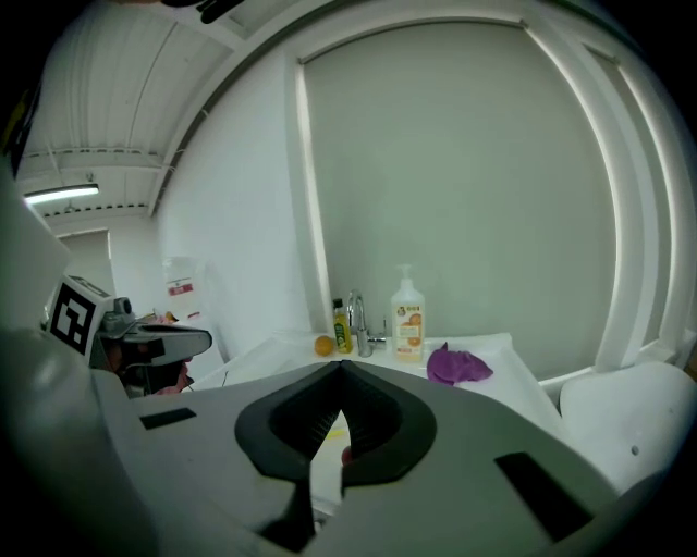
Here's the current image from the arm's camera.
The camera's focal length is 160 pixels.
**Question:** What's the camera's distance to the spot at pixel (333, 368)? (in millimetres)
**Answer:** 95 millimetres

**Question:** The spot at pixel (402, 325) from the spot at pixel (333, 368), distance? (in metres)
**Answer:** 0.405 metres

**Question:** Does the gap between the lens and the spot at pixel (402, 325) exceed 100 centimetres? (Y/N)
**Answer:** N

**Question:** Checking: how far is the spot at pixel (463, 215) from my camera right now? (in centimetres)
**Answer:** 49.6 centimetres

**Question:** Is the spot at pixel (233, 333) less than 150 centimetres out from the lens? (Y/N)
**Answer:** Y

